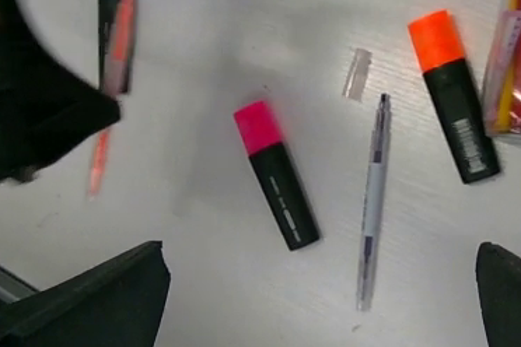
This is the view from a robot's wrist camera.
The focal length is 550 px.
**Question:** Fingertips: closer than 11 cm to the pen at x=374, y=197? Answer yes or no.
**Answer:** no

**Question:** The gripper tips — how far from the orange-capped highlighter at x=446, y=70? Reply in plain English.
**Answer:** That's about 21.0 cm.

